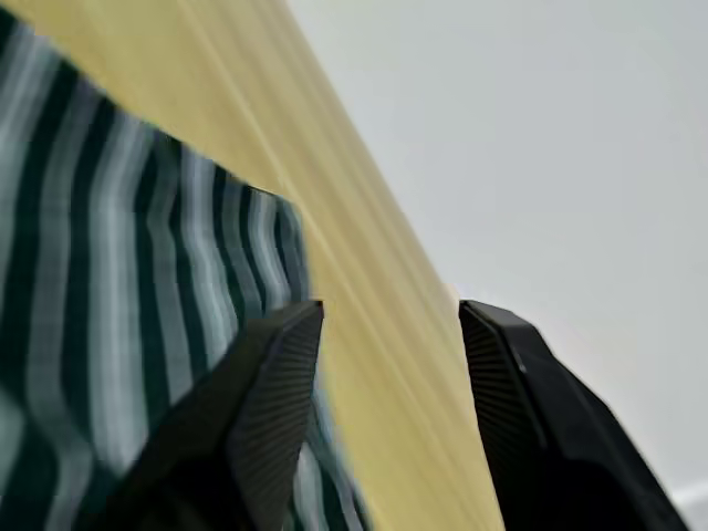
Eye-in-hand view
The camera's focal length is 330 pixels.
Point column 374, row 87 is at a depth of 55.5 cm.
A straight line from point column 220, row 363 to point column 303, row 413 would be 2.9 cm long.
The range from the camera to point column 220, row 363 is 6.5 cm.
From where the picture was taken, point column 303, row 413 is about 8.5 cm away.
Point column 459, row 101 has a depth from the camera of 53.0 cm.
The camera is separated from point column 258, row 433 by 6.1 cm.
Of point column 311, row 328 and point column 541, row 371, the one with the larger depth is point column 311, row 328.
